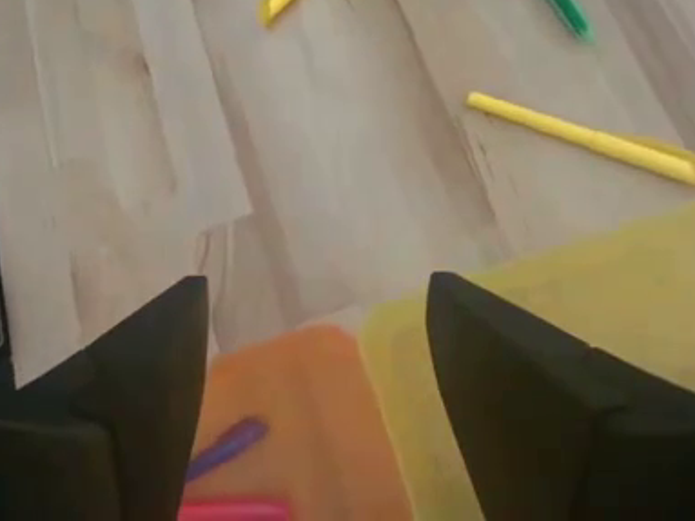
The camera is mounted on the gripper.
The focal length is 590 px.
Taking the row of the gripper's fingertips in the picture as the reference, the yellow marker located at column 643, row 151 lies above it.
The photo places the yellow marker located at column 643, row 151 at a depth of 326 millimetres.
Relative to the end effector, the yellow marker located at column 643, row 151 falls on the right.
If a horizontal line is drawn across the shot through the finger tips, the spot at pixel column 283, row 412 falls below it.
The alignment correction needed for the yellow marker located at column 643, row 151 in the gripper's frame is 200 millimetres right and 34 millimetres down.
